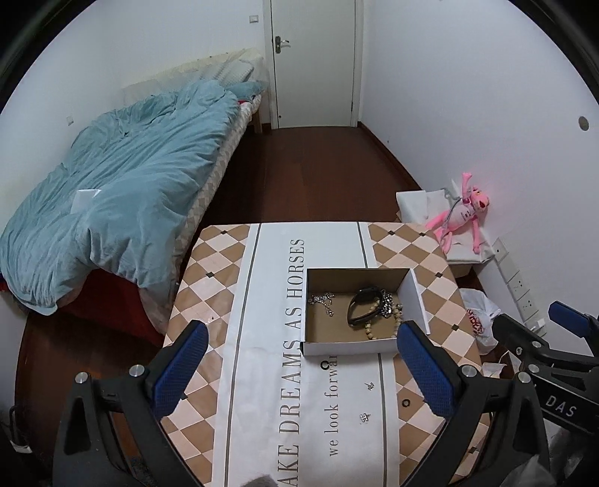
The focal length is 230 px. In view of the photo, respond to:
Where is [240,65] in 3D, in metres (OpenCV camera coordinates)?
(-0.541, -1.693, 1.486)

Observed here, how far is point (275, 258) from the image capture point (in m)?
0.457

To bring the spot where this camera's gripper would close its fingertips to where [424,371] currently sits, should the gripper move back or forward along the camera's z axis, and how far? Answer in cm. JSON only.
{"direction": "back", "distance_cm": 5.4}

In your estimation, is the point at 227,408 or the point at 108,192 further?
the point at 108,192

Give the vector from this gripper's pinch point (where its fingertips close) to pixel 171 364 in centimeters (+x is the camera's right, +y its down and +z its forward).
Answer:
(-4.9, 0.7, -6.0)

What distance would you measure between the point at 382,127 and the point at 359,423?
6.622 ft

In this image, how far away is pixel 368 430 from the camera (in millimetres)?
246

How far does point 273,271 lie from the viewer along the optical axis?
1.428ft

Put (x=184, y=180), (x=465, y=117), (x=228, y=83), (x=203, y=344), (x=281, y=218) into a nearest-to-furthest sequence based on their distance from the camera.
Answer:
(x=203, y=344), (x=184, y=180), (x=465, y=117), (x=281, y=218), (x=228, y=83)

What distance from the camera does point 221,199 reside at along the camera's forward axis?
4.426 feet

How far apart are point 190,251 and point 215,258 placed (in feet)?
0.509

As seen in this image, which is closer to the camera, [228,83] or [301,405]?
[301,405]

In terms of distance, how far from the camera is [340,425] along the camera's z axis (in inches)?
10.05

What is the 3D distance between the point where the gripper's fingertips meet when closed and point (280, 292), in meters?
0.279

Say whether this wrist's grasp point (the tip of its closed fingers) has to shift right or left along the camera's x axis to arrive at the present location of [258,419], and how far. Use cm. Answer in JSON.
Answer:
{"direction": "left", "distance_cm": 6.0}

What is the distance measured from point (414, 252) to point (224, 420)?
0.481m

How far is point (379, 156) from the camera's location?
1.725 m

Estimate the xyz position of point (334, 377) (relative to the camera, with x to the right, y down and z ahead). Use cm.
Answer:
(5.0, 18.2, 30.5)

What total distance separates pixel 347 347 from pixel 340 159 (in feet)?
5.378

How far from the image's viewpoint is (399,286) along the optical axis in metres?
0.378

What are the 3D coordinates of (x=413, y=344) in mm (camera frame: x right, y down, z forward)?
(51, 40, 90)

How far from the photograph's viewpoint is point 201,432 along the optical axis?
24.1 centimetres

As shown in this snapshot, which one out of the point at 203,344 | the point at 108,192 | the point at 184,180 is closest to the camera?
the point at 203,344

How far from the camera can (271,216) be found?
4.027 ft

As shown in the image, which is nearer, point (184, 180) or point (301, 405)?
point (301, 405)

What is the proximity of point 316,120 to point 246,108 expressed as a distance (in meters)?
1.095

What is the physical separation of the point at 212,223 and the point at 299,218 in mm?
486
